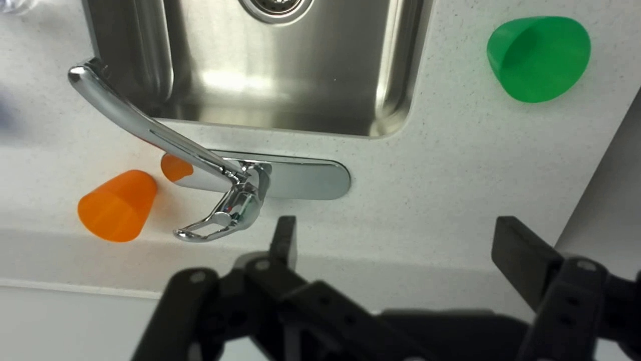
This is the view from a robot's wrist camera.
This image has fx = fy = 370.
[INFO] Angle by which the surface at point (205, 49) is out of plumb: 86 degrees
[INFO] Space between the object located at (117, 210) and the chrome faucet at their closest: 4.3 in
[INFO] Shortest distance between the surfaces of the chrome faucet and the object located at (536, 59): 10.9 in
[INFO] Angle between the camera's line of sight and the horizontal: 59 degrees
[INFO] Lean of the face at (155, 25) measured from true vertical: 45 degrees
